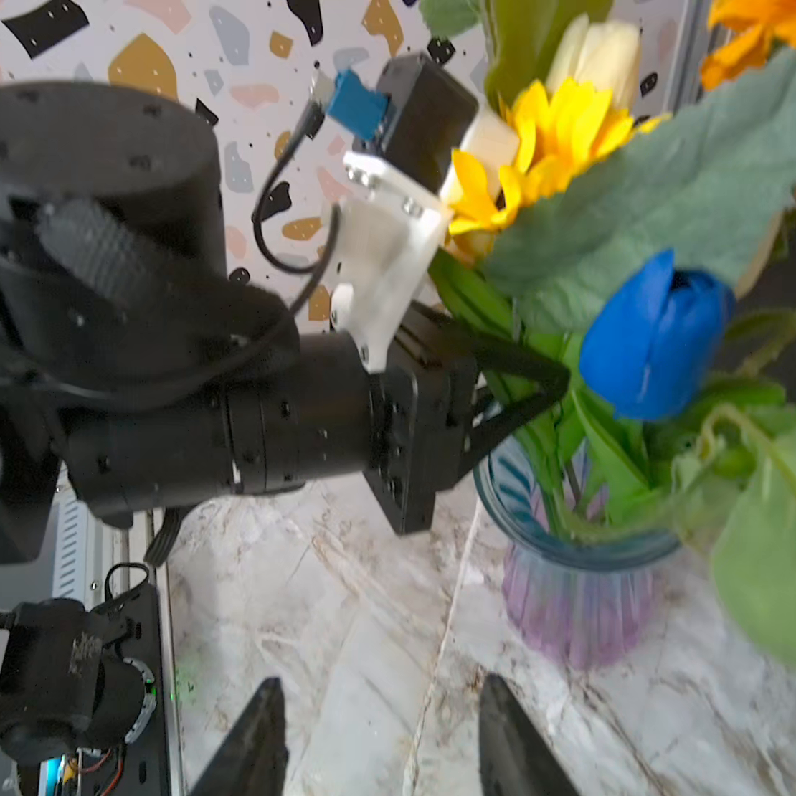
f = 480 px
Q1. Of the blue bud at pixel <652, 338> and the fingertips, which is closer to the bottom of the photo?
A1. The fingertips.

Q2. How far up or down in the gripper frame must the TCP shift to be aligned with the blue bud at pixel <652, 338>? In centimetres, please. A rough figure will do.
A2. Up by 5cm.

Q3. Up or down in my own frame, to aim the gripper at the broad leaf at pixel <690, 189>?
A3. Up.

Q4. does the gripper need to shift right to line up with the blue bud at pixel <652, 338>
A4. Yes.

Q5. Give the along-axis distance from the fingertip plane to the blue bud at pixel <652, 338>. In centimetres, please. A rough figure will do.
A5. 6cm.

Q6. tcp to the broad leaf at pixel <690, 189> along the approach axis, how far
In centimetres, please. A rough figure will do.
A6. 9cm.

